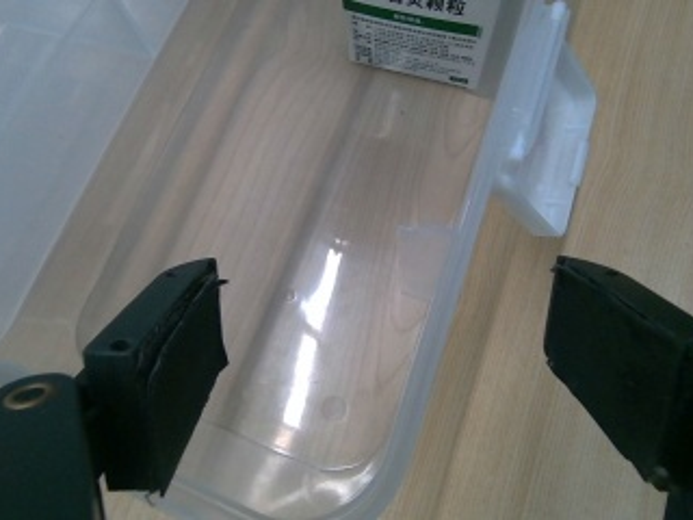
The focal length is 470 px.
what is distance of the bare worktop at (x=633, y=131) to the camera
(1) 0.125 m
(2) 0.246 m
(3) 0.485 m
(2) 0.246 m
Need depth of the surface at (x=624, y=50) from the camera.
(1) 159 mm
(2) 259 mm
(2) 259 mm
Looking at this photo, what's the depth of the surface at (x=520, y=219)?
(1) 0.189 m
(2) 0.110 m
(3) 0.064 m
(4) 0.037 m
(1) 0.189 m
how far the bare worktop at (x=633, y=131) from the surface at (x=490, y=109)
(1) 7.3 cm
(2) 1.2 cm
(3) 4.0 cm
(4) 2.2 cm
(1) 7.3 cm
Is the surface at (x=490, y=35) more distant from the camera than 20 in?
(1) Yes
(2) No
(2) No
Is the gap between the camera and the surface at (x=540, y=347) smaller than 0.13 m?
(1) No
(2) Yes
(1) No
